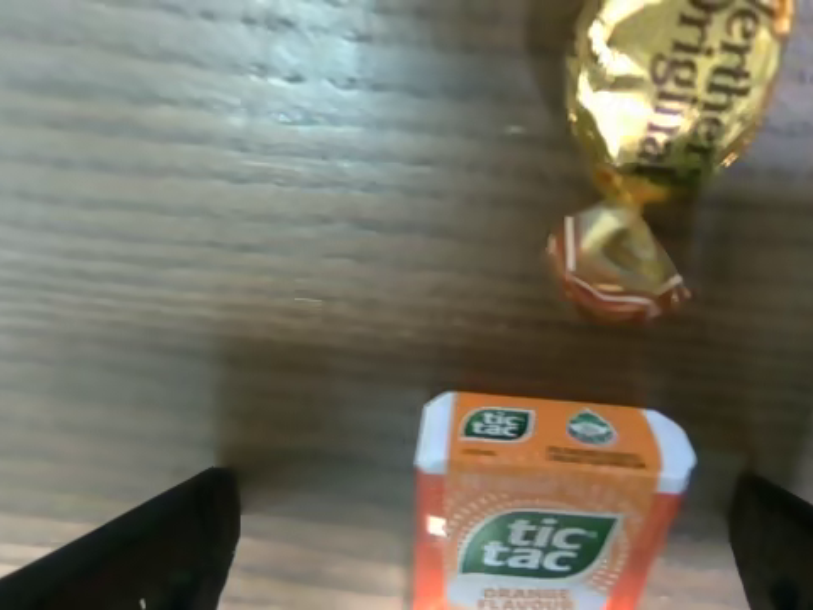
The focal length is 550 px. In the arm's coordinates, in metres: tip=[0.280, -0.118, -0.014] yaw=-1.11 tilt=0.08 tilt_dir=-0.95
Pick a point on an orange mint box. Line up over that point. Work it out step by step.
Orange mint box: at (553, 493)
Where the gripper would land: (473, 509)
Offset right in the picture ≈ 0.012 m
Offset up in the picture ≈ 0.017 m
Picture right, in the arm's axes = (cos(yaw), sin(yaw)) = (cos(-1.11), sin(-1.11)) = (0.445, -0.896)
Picture up, in the arm's axes = (-sin(yaw), cos(yaw)) = (0.896, 0.445)
Move = offset right × picture right + offset up × picture up = 0.012 × (0.445, -0.896) + 0.017 × (0.896, 0.445) = (0.021, -0.003) m
Goal = tip + move = (0.280, -0.118) + (0.021, -0.003) = (0.301, -0.121) m
Length of the move = √(0.021² + (-0.003)²) = 0.021 m
Lined up already (within 0.02 m)? 0.021 ≥ 0.02, so no
